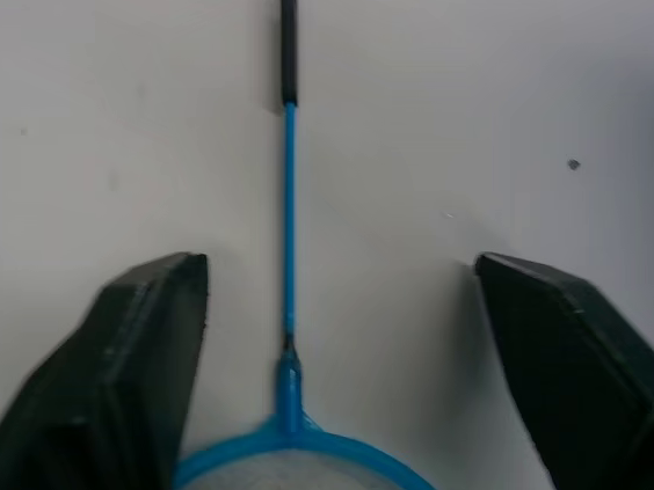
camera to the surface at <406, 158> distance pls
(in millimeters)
Approximately 109 millimeters.

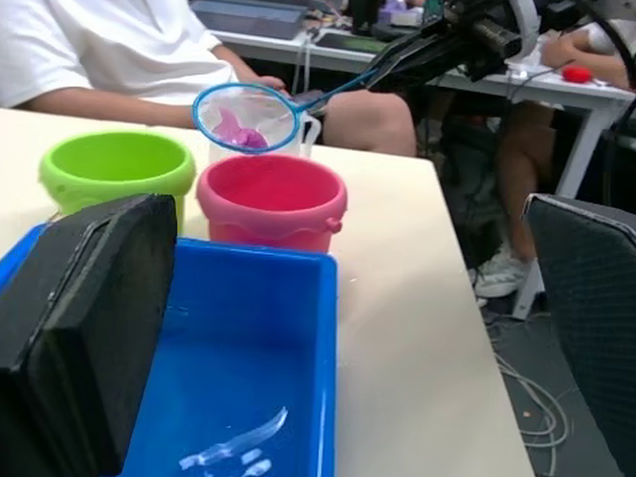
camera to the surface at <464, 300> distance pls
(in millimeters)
Approximately 446 millimeters.

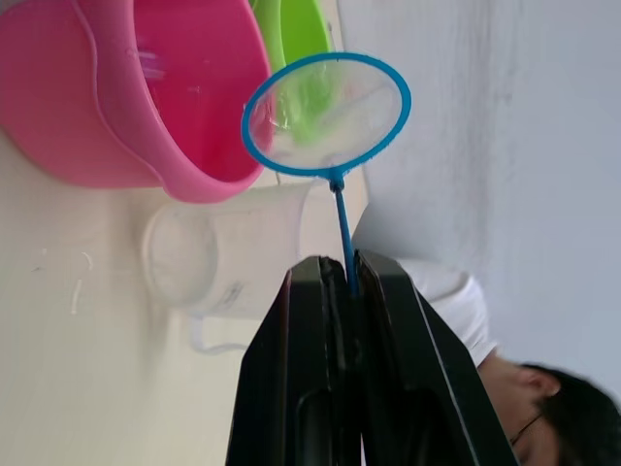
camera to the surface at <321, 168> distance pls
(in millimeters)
Approximately 163 millimeters.

